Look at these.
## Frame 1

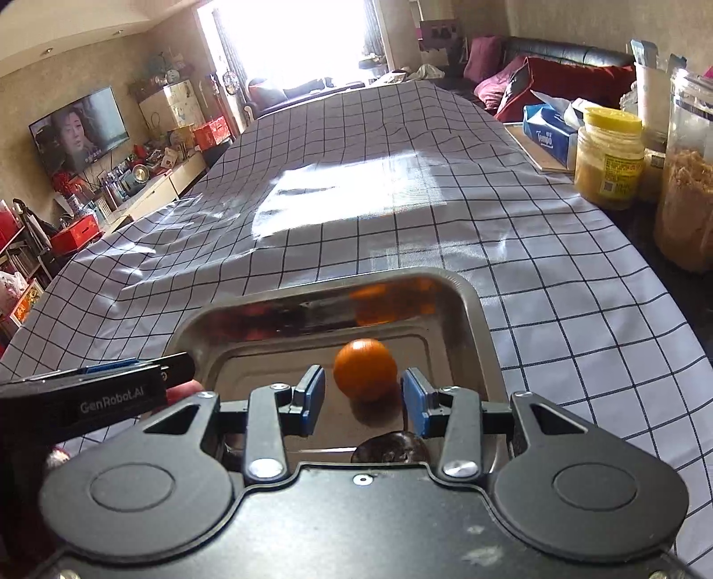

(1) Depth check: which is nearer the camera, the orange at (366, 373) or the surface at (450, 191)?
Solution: The orange at (366, 373).
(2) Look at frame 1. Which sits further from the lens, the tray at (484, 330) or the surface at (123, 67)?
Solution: The surface at (123, 67).
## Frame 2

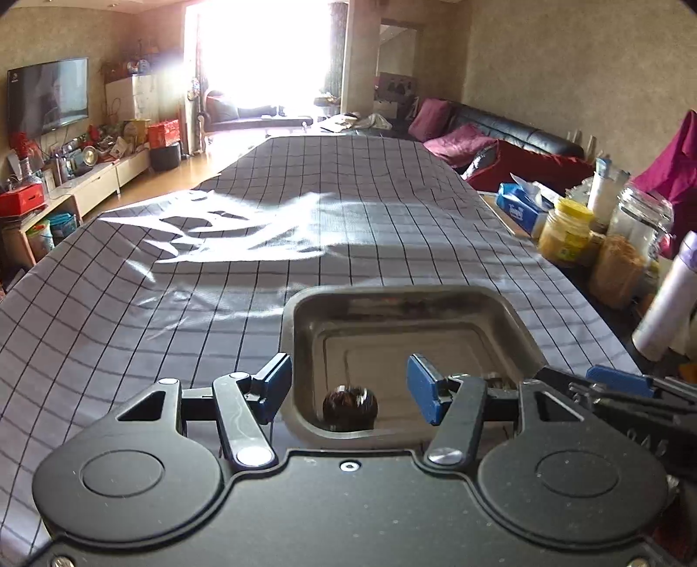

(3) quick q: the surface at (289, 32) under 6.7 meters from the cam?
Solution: Yes.
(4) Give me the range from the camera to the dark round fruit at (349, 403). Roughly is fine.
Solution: 0.24 meters.
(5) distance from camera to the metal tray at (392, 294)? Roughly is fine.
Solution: 0.36 meters.
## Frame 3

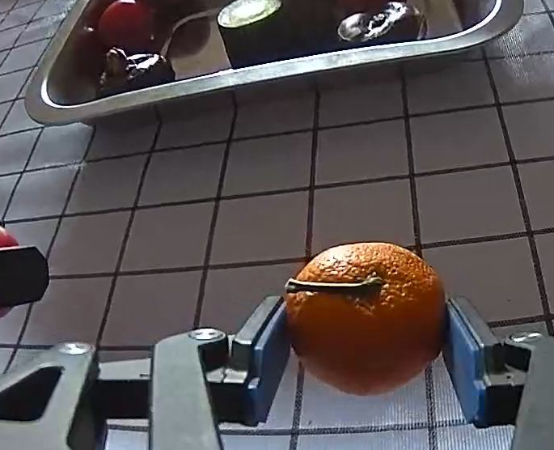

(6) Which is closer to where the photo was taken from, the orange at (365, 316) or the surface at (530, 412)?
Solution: The surface at (530, 412).
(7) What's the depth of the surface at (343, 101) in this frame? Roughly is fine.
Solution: 0.28 meters.
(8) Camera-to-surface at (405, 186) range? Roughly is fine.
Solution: 0.23 meters.
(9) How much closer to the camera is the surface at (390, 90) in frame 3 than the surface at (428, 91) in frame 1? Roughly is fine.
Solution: 0.33 meters.
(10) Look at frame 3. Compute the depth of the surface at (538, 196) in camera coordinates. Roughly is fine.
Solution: 0.21 meters.
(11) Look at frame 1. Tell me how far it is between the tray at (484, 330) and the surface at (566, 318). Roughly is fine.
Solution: 0.09 meters.
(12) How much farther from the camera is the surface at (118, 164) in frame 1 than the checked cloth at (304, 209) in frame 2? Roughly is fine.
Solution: 2.14 meters.
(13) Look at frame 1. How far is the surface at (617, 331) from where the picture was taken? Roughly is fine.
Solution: 0.20 meters.
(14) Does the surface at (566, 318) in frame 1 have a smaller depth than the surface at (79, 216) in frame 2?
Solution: Yes.
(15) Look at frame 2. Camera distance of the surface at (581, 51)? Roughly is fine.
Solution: 1.24 meters.
